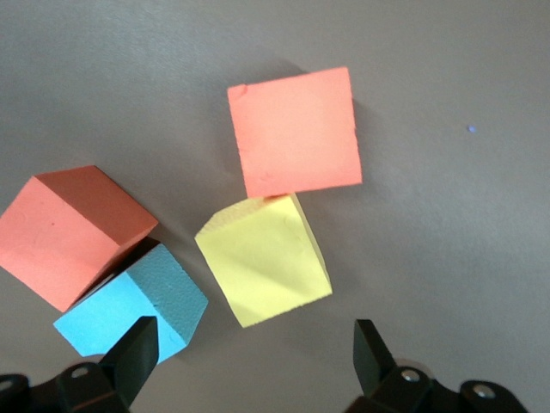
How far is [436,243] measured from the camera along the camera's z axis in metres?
0.245

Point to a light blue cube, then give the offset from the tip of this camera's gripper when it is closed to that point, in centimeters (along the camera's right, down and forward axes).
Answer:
[129,309], offset (-7.9, -0.3, 3.5)

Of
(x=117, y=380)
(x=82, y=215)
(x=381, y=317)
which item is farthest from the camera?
(x=381, y=317)

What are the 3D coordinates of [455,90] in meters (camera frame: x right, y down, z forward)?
(0.119, -0.080, 0.221)

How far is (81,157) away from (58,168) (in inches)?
0.79

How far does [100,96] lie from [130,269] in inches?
4.83

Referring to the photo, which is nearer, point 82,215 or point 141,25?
point 82,215

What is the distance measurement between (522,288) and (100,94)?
0.339 m

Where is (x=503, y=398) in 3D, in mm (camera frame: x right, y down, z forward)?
(63, 53, 93)

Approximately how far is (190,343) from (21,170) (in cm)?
18.3

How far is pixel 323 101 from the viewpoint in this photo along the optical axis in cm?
16.8

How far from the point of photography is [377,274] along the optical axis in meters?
0.251

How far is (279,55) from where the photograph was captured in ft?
0.721

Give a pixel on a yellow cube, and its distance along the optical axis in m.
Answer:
(264, 260), 0.189 m

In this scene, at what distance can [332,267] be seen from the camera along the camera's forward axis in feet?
0.825

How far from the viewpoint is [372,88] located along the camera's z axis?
22.2 cm

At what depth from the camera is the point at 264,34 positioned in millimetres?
217

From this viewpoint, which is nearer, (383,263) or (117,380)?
(117,380)

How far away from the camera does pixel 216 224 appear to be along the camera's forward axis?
201 millimetres
